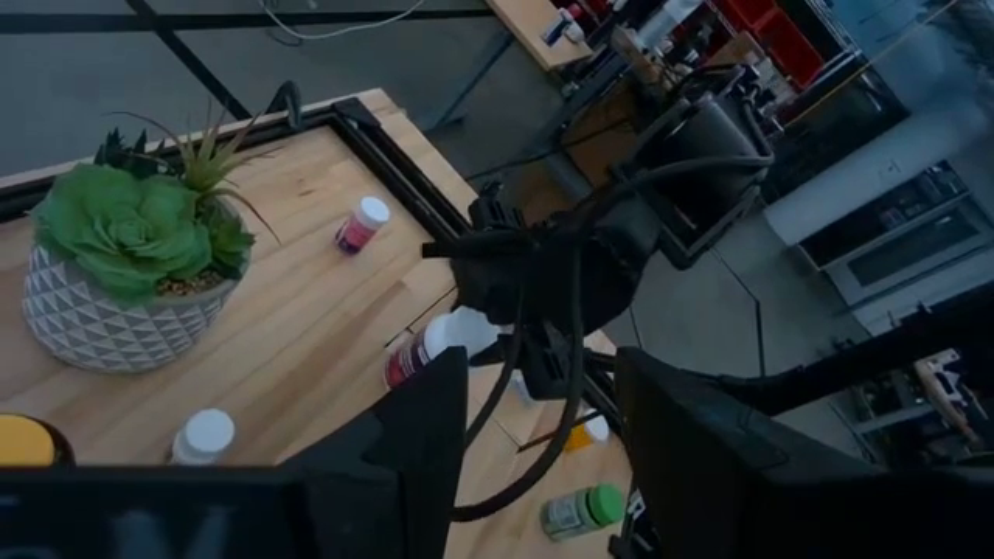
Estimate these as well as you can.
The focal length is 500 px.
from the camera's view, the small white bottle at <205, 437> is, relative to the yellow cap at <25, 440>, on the right.
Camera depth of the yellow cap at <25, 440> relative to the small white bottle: closer.
